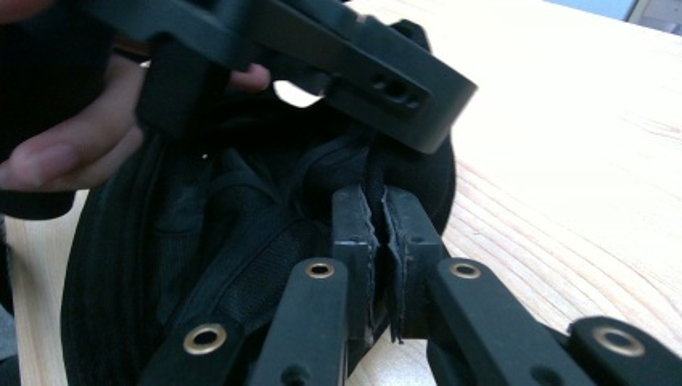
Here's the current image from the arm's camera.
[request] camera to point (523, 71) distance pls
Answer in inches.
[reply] 12.8 in.
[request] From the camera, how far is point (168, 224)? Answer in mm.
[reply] 179 mm.
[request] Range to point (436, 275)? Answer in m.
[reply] I'd estimate 0.069 m.
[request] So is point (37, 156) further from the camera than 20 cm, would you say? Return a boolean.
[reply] False
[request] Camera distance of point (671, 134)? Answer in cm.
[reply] I'd say 25.3 cm.
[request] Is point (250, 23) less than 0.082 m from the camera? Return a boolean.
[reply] True
